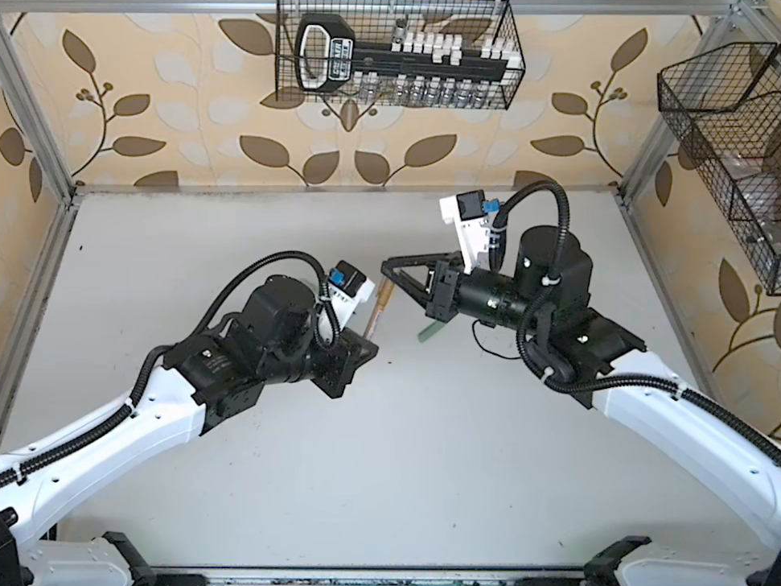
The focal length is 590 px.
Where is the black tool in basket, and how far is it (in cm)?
(328, 59), 85.4 cm
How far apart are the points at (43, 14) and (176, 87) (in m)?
0.239
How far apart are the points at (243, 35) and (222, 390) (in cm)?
66.4
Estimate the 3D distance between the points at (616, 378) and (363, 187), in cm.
77.3
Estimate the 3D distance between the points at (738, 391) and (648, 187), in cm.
43.8
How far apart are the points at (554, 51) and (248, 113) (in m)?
0.551
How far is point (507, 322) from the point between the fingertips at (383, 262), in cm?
16.5
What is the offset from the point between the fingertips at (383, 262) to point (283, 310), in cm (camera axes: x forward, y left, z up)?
-15.4, 11.6, -4.3
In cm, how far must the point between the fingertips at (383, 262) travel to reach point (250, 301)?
21.4
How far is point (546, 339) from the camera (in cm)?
59.1
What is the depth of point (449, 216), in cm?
66.6
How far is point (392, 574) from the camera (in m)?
0.781
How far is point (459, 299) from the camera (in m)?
0.665
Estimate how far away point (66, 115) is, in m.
1.136
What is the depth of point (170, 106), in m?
1.106
